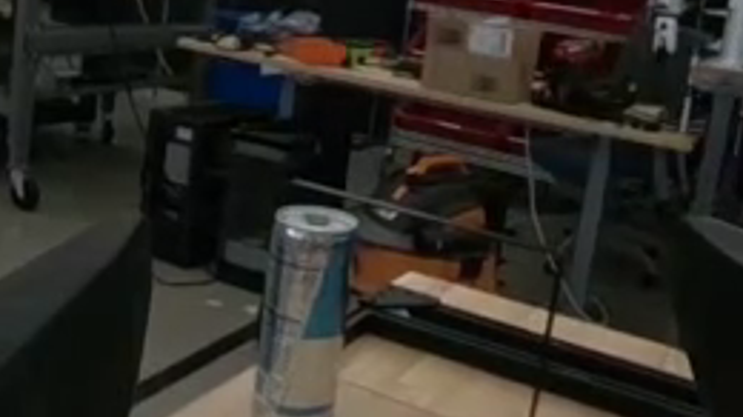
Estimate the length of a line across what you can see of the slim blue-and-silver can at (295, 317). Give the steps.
Real span ≈ 5.0 cm
Endpoints: (260, 313), (340, 323)
Span in pixels = √((340 - 260)² + (323 - 313)²) = 81 px
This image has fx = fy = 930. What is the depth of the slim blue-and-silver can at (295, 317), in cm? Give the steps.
Depth = focal length × real span / span in pixels = 930 × 5.0 / 81 = 57.4 cm
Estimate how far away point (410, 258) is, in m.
2.764
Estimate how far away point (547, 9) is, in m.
3.915
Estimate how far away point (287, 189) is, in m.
3.212
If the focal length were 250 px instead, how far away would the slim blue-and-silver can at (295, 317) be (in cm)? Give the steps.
Depth = focal length × real span / span in pixels = 250 × 5.0 / 81 = 15.4 cm
